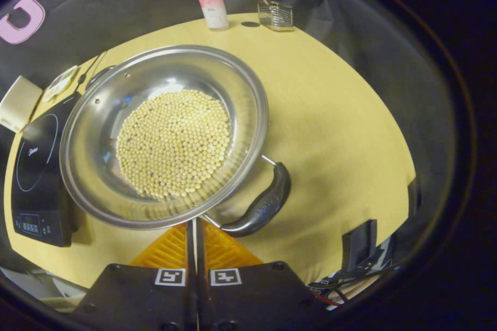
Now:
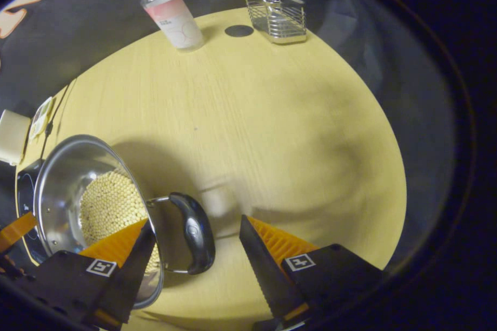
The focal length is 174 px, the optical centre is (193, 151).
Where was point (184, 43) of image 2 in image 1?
[218, 25]
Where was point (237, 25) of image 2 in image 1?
[248, 21]
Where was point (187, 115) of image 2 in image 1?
hidden
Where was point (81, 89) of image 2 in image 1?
[117, 54]
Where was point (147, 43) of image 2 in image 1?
[183, 27]
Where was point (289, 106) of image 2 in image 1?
[289, 54]
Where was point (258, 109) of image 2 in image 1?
[272, 54]
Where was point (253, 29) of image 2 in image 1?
[260, 24]
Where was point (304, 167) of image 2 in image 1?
[307, 76]
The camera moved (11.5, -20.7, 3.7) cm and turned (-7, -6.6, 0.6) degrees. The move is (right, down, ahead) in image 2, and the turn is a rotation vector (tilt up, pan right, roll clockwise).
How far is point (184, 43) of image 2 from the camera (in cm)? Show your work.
Same point in image 1: (218, 25)
Lens distortion: too large to triangulate
Depth ≈ 24.7 cm
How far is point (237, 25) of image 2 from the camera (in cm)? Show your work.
Same point in image 1: (248, 21)
Lens distortion: too large to triangulate
Depth ≈ 25.5 cm
